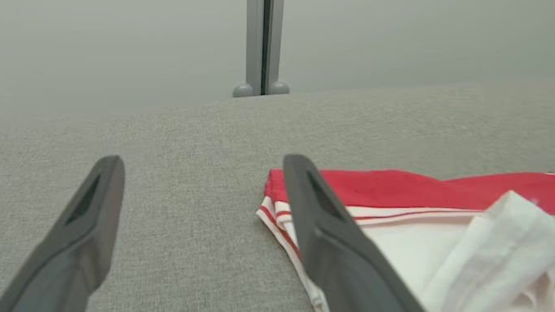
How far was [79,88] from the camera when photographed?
2.273 feet

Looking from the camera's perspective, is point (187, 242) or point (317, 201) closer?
point (317, 201)

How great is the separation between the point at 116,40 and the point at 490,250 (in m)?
0.64

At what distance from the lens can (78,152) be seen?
0.32 m

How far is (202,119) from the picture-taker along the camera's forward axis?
1.249 feet

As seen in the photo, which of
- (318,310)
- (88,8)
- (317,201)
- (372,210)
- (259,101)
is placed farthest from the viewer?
(88,8)

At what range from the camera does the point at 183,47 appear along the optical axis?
2.313 feet

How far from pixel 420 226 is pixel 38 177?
0.883 ft

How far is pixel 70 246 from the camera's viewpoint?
7.1 cm

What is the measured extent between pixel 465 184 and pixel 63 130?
33.7 centimetres

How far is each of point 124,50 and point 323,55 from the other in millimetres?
374

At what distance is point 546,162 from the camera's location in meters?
0.34

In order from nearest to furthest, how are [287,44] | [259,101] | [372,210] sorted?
[372,210], [259,101], [287,44]

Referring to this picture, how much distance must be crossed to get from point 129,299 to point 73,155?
6.49 inches

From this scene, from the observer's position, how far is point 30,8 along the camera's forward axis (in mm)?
598

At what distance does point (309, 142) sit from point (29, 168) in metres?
0.23

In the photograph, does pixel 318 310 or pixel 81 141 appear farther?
pixel 81 141

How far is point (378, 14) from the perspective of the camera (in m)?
0.76

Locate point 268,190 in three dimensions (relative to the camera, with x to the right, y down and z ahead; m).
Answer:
(-0.006, 0.023, 0.277)

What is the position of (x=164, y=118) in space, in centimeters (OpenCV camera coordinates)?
(-11.0, -3.7, 38.1)

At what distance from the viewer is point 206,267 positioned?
8.82 inches

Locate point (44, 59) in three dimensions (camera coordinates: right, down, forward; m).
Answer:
(-0.409, -0.171, 0.646)

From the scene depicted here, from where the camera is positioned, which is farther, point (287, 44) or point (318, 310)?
point (287, 44)
